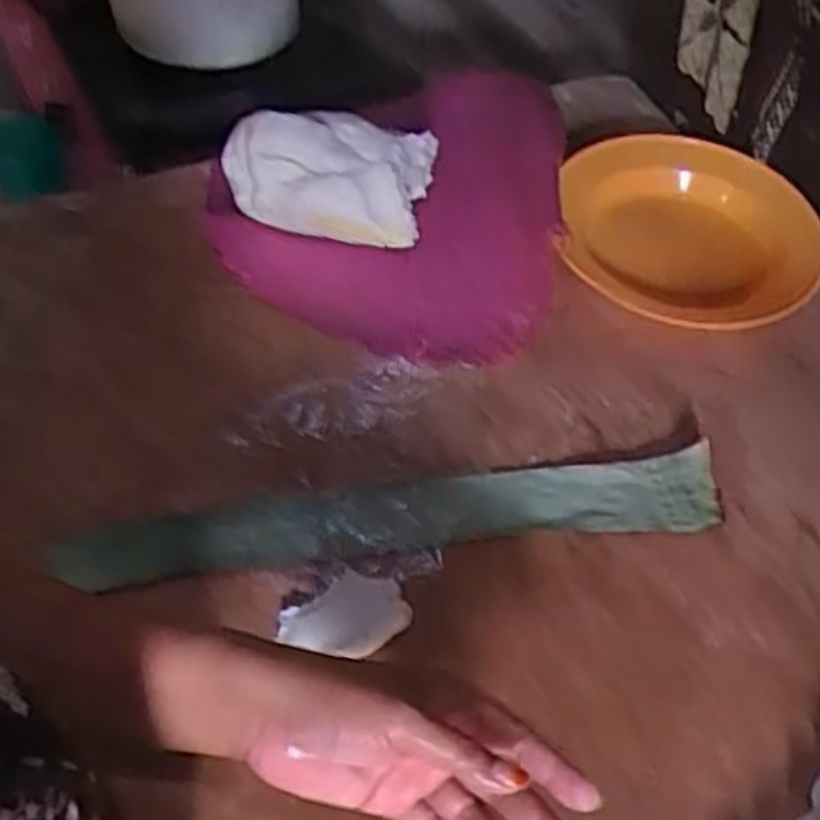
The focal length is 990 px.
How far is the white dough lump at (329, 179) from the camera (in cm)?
73.5
